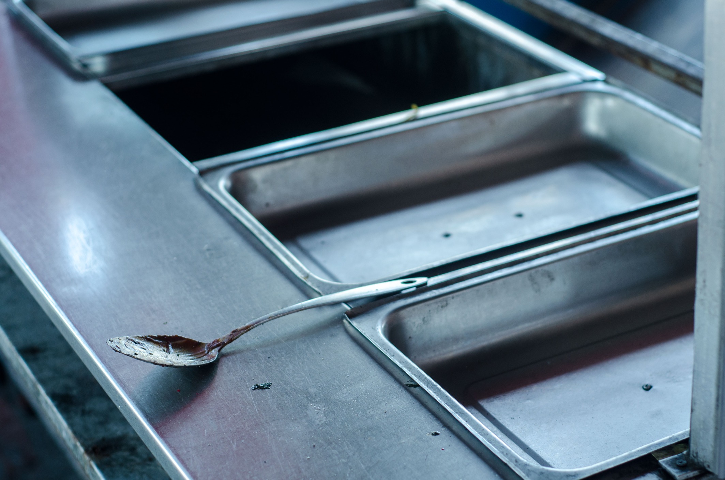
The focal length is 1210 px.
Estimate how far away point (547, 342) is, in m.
1.08
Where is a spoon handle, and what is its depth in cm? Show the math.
Position in the image: (327, 302)
Edges: (211, 342), (425, 277)
Apparent span = √((425 − 211)² + (342 − 277)²) = 224 px
Physical span ≈ 18.5 cm
Depth = focal length × physical span / apparent span = 1210 × 18.5 / 224 = 99.9 cm
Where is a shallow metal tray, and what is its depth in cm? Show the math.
Position in the image: (459, 183)
Edges: (245, 223), (698, 140)
Apparent span = √((698 − 245)² + (223 − 140)²) = 461 px
Physical span ≈ 49.4 cm
Depth = focal length × physical span / apparent span = 1210 × 49.4 / 461 = 129.7 cm
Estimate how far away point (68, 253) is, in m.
1.08
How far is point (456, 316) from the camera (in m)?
1.03
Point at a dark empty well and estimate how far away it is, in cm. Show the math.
Position in the image: (330, 86)
Edges: (145, 118), (551, 67)
Apparent span = √((551 − 145)² + (118 − 67)²) = 409 px
Physical span ≈ 54.5 cm
Depth = focal length × physical span / apparent span = 1210 × 54.5 / 409 = 161.2 cm
